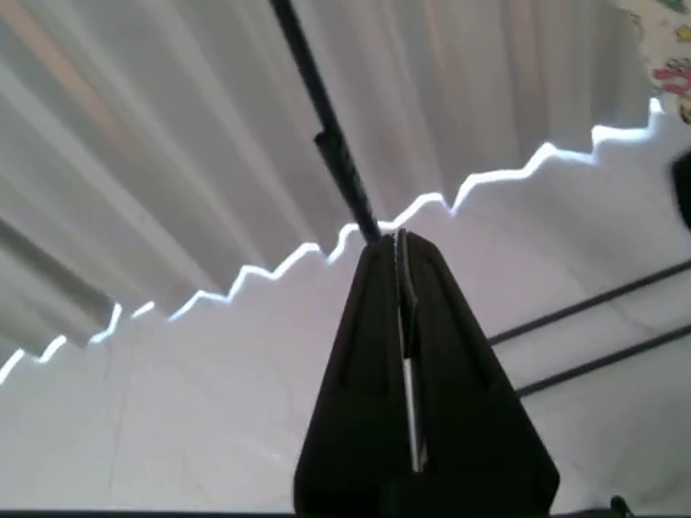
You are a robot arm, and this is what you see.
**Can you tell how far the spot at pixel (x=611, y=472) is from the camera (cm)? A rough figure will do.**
87 centimetres

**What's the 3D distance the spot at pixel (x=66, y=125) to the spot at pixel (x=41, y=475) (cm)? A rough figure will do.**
96 centimetres

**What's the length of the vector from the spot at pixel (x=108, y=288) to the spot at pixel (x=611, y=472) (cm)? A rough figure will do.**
140 centimetres

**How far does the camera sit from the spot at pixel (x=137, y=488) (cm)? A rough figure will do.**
118 centimetres

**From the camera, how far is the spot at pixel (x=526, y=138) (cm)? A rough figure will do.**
132 centimetres

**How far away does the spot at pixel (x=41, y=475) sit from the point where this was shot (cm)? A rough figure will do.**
129 centimetres

